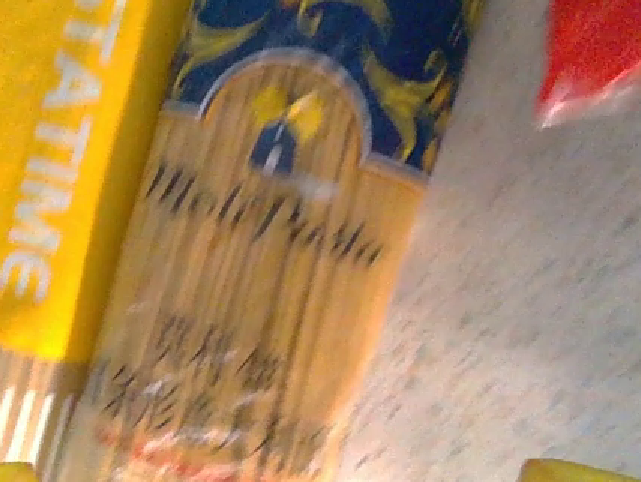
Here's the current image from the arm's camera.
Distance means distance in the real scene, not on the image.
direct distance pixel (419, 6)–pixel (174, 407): 5 inches
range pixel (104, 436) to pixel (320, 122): 4 inches
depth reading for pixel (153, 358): 6 inches
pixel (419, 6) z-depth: 6 inches
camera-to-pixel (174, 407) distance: 6 inches
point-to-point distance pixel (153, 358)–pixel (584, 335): 5 inches
